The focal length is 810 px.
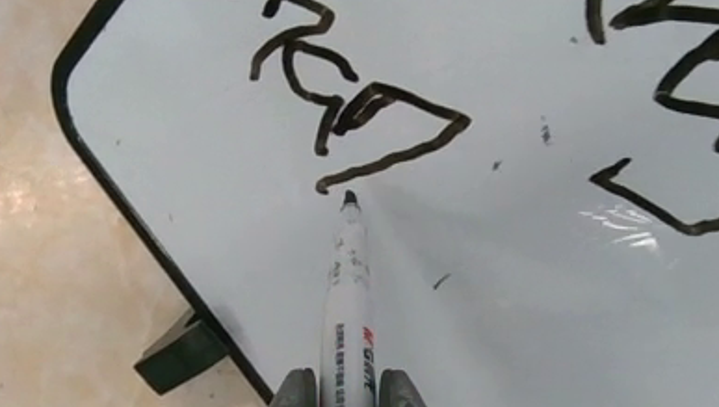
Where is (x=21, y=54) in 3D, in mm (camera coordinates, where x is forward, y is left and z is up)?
(265, 109, 47)

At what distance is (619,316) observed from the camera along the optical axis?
0.179 m

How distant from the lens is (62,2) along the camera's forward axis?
26.8 centimetres

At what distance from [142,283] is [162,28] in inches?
3.62

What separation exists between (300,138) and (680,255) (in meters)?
0.096

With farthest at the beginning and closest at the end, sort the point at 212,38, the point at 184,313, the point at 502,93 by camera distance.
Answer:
the point at 184,313, the point at 212,38, the point at 502,93

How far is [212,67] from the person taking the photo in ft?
0.698

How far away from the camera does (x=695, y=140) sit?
155mm

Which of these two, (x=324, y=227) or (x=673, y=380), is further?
(x=324, y=227)

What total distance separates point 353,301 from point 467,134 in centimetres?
5.2

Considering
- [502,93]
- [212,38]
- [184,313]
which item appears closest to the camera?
[502,93]

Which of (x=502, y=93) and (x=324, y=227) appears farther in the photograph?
(x=324, y=227)

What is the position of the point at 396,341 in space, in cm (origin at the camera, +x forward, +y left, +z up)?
(21.6, -1.0, -3.7)

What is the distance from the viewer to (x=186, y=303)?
270mm

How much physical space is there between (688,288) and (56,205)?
196 millimetres

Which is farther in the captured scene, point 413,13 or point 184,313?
point 184,313

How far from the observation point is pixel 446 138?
7.28 inches

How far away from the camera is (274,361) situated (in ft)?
0.793

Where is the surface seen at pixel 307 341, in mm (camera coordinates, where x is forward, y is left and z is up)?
(232, 15, -40)

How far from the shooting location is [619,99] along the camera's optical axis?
16.0 cm

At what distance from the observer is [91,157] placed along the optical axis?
0.819ft

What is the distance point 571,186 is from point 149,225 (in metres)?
0.134

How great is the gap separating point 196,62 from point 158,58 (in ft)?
0.042
